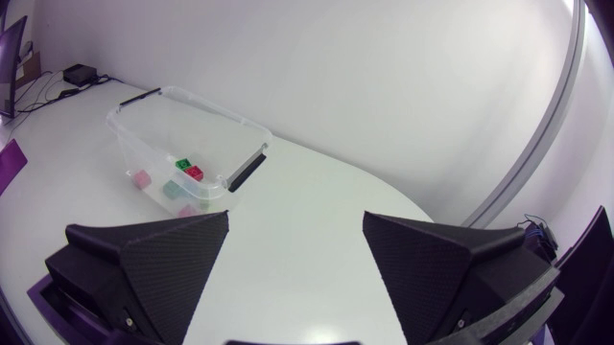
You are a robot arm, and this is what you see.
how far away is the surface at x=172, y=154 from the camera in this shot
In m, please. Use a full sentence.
Relative to the camera, the surface at x=172, y=154 sits at a depth of 0.494m.
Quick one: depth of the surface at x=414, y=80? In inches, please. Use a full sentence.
The surface at x=414, y=80 has a depth from the camera of 21.7in.
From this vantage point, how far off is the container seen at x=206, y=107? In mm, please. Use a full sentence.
Looking through the camera, the container seen at x=206, y=107 is about 409mm away.
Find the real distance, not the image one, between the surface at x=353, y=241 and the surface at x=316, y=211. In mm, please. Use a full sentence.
The direct distance between the surface at x=353, y=241 and the surface at x=316, y=211 works out to 118mm.
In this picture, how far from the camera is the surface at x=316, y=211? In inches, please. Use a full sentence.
The z-distance from the camera to the surface at x=316, y=211 is 20.5in.
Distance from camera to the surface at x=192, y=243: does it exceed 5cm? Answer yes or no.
Yes.
